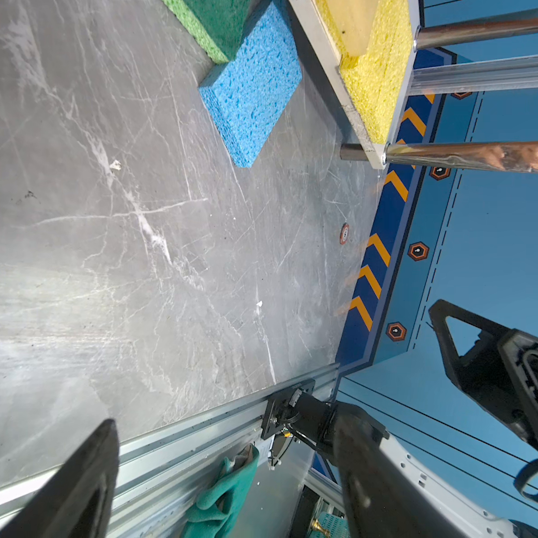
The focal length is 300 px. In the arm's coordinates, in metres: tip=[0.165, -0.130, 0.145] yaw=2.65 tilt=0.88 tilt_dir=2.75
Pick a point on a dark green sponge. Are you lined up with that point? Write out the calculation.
Dark green sponge: at (213, 19)
Spot straight below the gripper: (38, 296)
Error right in the image ≈ 0.134 m
Error up in the image ≈ 0.148 m
Image right, in the arm's axes = (cos(yaw), sin(yaw)) = (cos(2.65), sin(2.65)) = (-0.882, 0.472)
Image up, in the arm's axes = (-sin(yaw), cos(yaw)) = (-0.472, -0.882)
Move = error right × image right + error up × image up = 0.134 × (-0.882, 0.472) + 0.148 × (-0.472, -0.882) = (-0.188, -0.067) m
Target = tip + move = (0.165, -0.130) + (-0.188, -0.067) = (-0.023, -0.197) m
Distance to move = √((-0.188)² + (-0.067)²) = 0.200 m
Lined up (within 0.02 m)? 0.200 ≥ 0.02, so no
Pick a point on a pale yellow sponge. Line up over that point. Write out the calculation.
Pale yellow sponge: at (371, 73)
Spot straight below the gripper: (38, 296)
Error right in the image ≈ 0.294 m
Error up in the image ≈ 0.130 m
Image right, in the arm's axes = (cos(yaw), sin(yaw)) = (cos(2.65), sin(2.65)) = (-0.882, 0.472)
Image up, in the arm's axes = (-sin(yaw), cos(yaw)) = (-0.472, -0.882)
Move = error right × image right + error up × image up = 0.294 × (-0.882, 0.472) + 0.130 × (-0.472, -0.882) = (-0.321, 0.024) m
Target = tip + move = (0.165, -0.130) + (-0.321, 0.024) = (-0.156, -0.106) m
Distance to move = √((-0.321)² + 0.024²) = 0.322 m
Lined up before the move (within 0.02 m)? 0.322 ≥ 0.02, so no
